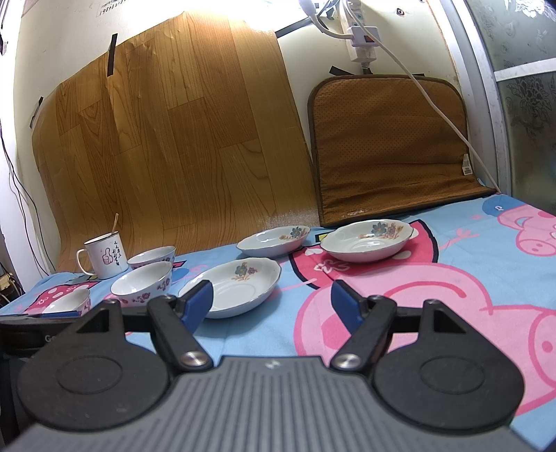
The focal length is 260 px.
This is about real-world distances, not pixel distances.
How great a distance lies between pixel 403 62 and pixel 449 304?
51.6 centimetres

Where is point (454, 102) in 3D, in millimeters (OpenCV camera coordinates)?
(416, -272, 427)

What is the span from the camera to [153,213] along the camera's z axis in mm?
568

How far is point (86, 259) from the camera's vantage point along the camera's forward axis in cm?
56.9

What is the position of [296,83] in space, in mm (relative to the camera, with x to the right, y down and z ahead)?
(54, -281, 466)

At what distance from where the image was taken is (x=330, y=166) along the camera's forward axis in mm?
491

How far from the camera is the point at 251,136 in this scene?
1.650ft

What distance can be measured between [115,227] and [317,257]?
0.53m

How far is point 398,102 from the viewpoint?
0.43 m

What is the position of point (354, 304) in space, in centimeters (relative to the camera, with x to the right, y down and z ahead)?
(3.3, 3.2, 9.5)

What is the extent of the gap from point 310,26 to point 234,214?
44.3 centimetres

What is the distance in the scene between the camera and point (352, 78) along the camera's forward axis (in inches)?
17.24

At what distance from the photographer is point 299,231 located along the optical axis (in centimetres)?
42.2

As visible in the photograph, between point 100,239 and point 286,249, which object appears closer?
point 286,249

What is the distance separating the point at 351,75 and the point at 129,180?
1.793ft

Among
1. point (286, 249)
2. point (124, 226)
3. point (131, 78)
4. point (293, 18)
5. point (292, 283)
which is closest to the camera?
point (292, 283)

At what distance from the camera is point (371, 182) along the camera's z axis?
1.596 ft

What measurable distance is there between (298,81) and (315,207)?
0.861ft

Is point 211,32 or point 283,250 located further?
point 211,32

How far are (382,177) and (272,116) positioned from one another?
0.822 feet

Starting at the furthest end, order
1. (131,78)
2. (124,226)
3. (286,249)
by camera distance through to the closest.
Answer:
(124,226)
(131,78)
(286,249)

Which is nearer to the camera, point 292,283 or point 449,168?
point 292,283

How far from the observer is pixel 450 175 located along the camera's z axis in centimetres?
46.1
